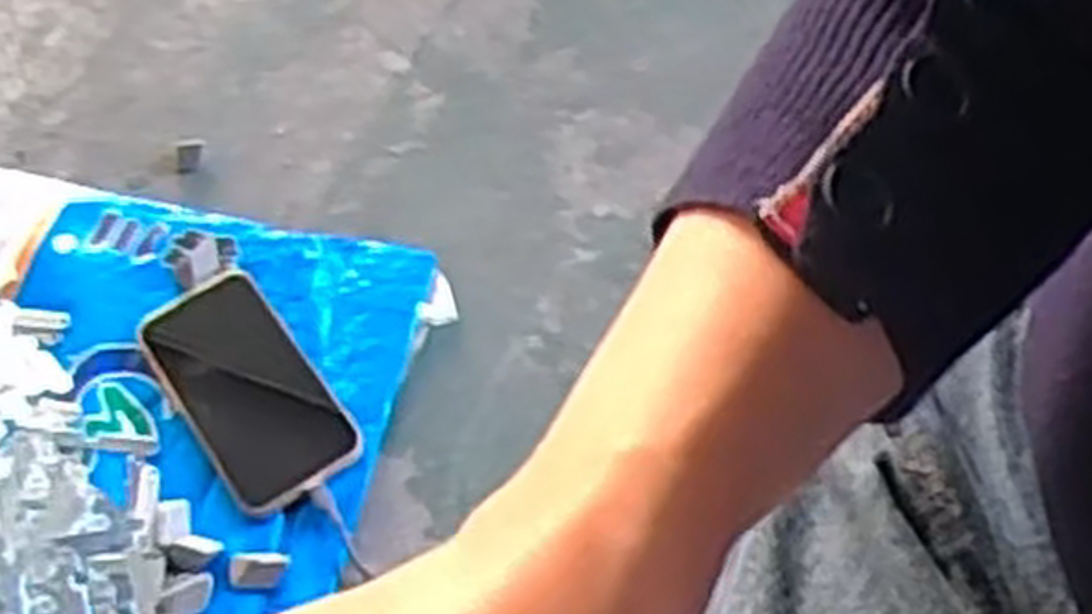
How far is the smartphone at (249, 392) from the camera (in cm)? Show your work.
Edges: (186, 292), (313, 489)
True size parallel to the image plane ≈ 13.0 cm
Apparent size = √((313 − 186)² + (489 − 292)²) = 234 px
Focal length ≈ 1450 px
Distance = focal length × true size ÷ apparent size = 1450 × 13.0 ÷ 234 = 80.6 cm
